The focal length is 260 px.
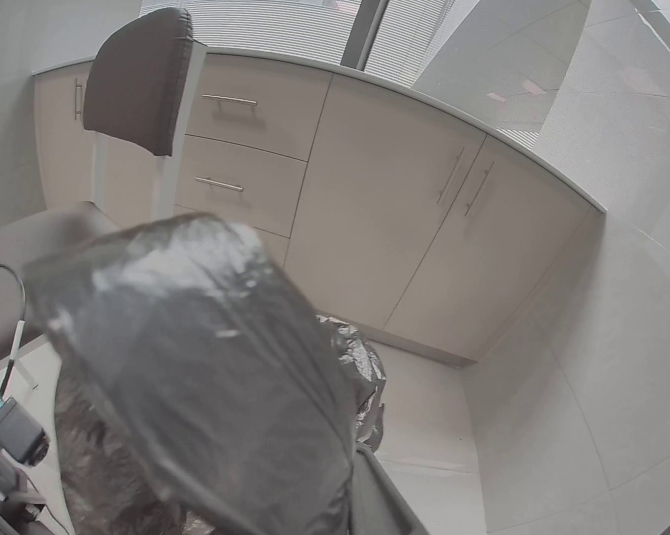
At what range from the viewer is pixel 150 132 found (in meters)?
0.269

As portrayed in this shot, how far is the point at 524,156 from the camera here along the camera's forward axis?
0.530m

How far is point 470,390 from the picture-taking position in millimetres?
839

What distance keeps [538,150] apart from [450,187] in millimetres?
708

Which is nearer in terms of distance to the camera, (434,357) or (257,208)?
(257,208)

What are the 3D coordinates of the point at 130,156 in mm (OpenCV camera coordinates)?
(-642, -376, 669)

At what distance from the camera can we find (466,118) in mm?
521

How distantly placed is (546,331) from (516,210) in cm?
36.5

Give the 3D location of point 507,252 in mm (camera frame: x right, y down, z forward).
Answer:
(487, -55, 656)

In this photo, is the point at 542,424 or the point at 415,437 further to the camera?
the point at 415,437

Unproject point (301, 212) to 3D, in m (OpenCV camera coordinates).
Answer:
(-0.091, -0.151, 0.708)

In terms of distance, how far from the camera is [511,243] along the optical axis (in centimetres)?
64.1

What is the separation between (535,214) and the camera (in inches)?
23.11

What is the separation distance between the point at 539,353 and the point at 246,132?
1.009m

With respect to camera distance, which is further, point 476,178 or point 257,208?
point 257,208

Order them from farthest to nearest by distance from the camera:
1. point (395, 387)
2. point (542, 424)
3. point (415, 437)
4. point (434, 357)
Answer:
point (434, 357) > point (395, 387) > point (415, 437) > point (542, 424)

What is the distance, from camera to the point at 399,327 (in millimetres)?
854

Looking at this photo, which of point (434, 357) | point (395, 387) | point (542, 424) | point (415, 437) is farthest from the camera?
point (434, 357)

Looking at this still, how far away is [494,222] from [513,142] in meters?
0.208

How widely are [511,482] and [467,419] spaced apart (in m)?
0.300

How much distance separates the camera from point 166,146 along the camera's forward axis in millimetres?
285

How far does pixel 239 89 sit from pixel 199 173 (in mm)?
259

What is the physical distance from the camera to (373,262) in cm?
74.8
